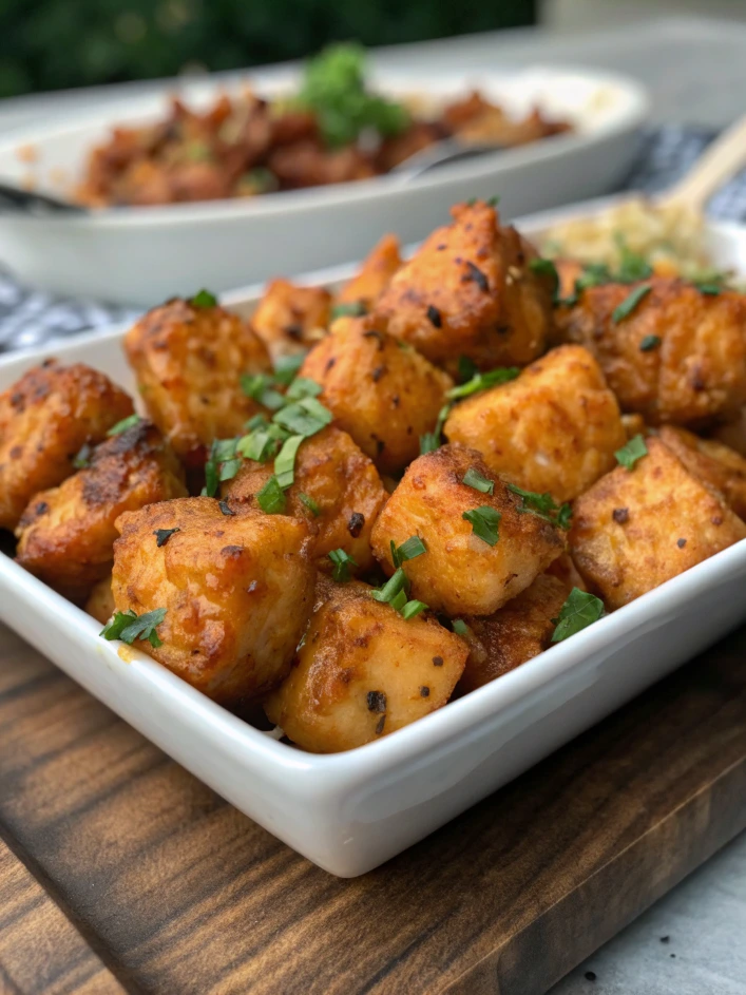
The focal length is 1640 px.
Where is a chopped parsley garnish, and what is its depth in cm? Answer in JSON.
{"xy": [482, 382], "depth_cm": 36.8}
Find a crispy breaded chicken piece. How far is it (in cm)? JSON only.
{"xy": [217, 592], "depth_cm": 29.8}
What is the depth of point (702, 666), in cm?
35.6
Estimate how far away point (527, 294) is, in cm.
37.7
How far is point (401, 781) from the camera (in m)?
0.281
